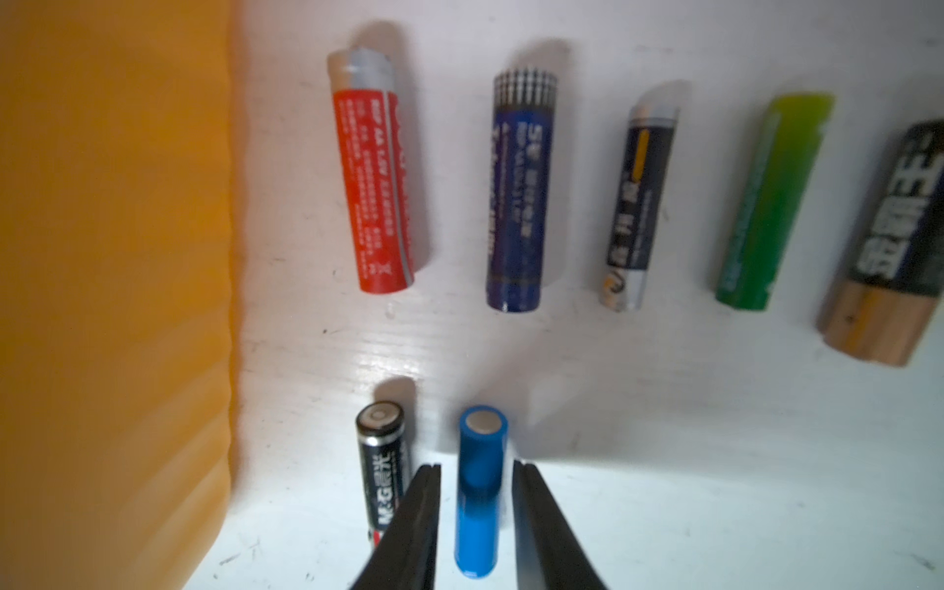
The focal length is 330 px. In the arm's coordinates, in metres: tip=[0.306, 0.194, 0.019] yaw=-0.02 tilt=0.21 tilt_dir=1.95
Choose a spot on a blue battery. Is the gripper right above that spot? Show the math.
Blue battery: pixel (478, 491)
Spot straight below the gripper: (472, 481)
Error right in the picture ≈ 0.002 m
Error up in the picture ≈ 0.001 m
Picture right, in the arm's axes = (cos(yaw), sin(yaw)) = (cos(-0.02), sin(-0.02)) = (1.000, -0.020)
Picture up, in the arm's axes = (-sin(yaw), cos(yaw)) = (0.020, 1.000)
Move = error right · picture right + error up · picture up = 0.002 · (1.000, -0.020) + 0.001 · (0.020, 1.000) = (0.002, 0.001) m
Goal = tip + move = (0.306, 0.194) + (0.002, 0.001) = (0.308, 0.195) m
Length of the move = √(0.002² + 0.001²) = 0.002 m
Lined up (within 0.02 m)? 0.002 < 0.02, so yes
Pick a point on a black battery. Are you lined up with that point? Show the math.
Black battery: pixel (383, 459)
Spot straight below the gripper: (472, 481)
Error right in the picture ≈ -0.024 m
Error up in the picture ≈ 0.009 m
Picture right, in the arm's axes = (cos(yaw), sin(yaw)) = (cos(-0.02), sin(-0.02)) = (1.000, -0.020)
Picture up, in the arm's axes = (-sin(yaw), cos(yaw)) = (0.020, 1.000)
Move = error right · picture right + error up · picture up = -0.024 · (1.000, -0.020) + 0.009 · (0.020, 1.000) = (-0.024, 0.009) m
Goal = tip + move = (0.306, 0.194) + (-0.024, 0.009) = (0.282, 0.203) m
Length of the move = √((-0.024)² + 0.009²) = 0.026 m
Lined up (within 0.02 m)? 0.026 ≥ 0.02, so no
